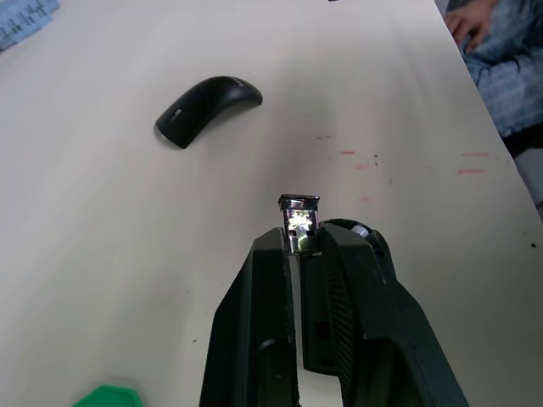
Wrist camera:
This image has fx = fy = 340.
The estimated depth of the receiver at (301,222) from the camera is 109 mm.
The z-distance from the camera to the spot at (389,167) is 276 mm.
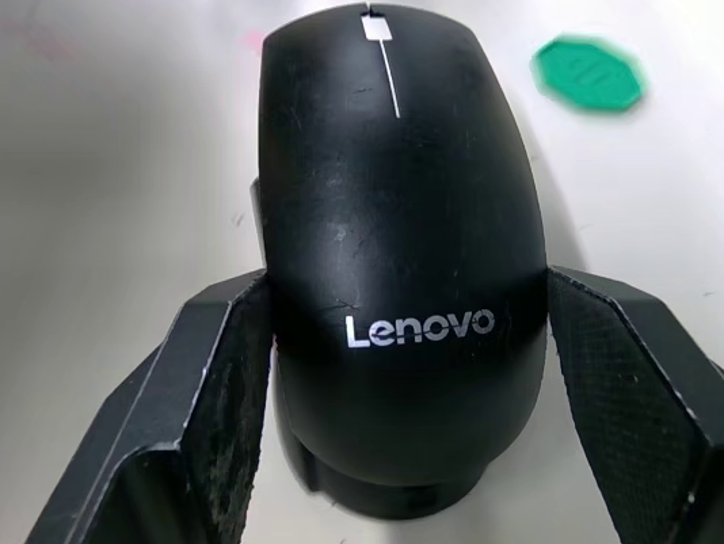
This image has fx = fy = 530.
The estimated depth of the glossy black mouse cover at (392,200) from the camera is 91 mm.
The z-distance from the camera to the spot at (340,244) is 89 mm.
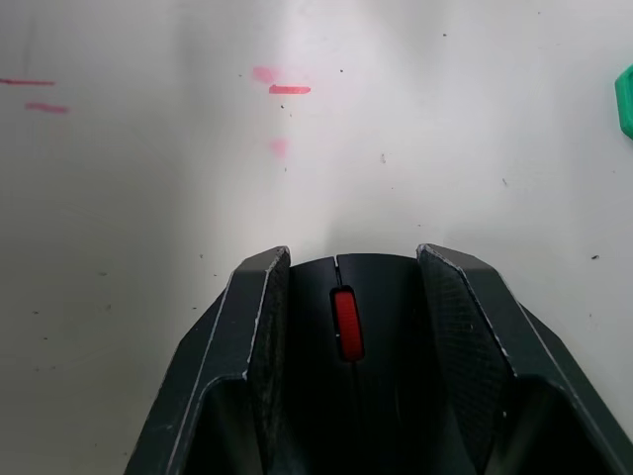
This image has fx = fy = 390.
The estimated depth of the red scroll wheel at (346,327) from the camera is 87 mm.
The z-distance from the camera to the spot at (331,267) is 93 mm.
